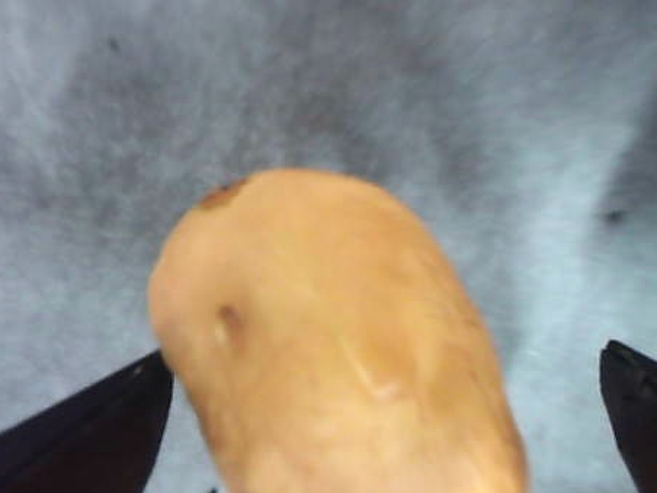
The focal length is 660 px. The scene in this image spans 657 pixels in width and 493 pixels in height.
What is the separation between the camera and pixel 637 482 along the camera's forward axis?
0.116 meters

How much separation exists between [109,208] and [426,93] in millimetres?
77

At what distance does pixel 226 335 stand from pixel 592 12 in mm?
111

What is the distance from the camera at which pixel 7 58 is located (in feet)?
0.476

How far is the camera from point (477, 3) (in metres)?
0.147

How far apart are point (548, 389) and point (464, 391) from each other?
75 millimetres

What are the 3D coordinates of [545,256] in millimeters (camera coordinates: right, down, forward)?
(56, 3, 165)

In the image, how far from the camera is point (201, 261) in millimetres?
118

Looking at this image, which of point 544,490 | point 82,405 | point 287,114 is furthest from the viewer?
point 544,490

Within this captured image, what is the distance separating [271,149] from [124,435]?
0.069 meters

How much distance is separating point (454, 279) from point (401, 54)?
58mm

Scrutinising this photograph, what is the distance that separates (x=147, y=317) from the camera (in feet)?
0.535

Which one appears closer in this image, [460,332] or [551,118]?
[460,332]

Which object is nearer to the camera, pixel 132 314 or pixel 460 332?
pixel 460 332

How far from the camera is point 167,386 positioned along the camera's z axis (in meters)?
0.131

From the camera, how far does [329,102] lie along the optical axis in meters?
0.151

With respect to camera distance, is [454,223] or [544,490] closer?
[454,223]

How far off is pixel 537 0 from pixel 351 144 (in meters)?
0.054

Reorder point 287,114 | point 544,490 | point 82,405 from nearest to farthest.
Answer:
1. point 82,405
2. point 287,114
3. point 544,490

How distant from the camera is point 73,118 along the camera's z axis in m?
0.149

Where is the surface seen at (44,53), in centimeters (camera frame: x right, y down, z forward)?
(-5.9, -4.1, 14.5)

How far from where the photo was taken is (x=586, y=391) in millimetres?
177

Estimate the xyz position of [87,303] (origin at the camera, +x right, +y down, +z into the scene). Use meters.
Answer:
(-0.056, 0.013, 0.161)
